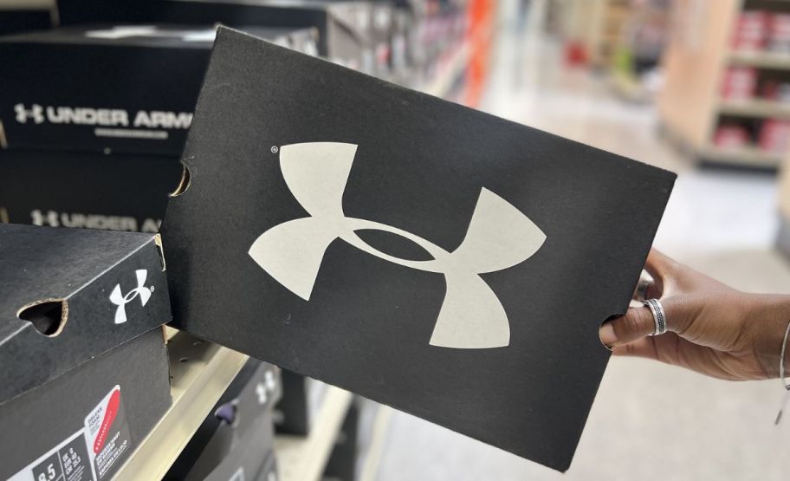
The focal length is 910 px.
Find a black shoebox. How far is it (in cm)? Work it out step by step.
Location: (404, 247)
Opposite edges: (183, 157), (619, 313)
Span in pixels = √((619 - 183)² + (313 - 157)²) = 463 px
Physical span ≈ 32.0 cm
Depth = focal length · physical span / span in pixels = 910 · 32.0 / 463 = 62.9 cm
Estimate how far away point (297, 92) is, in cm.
60.9
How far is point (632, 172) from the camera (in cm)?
59.4
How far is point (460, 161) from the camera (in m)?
0.604
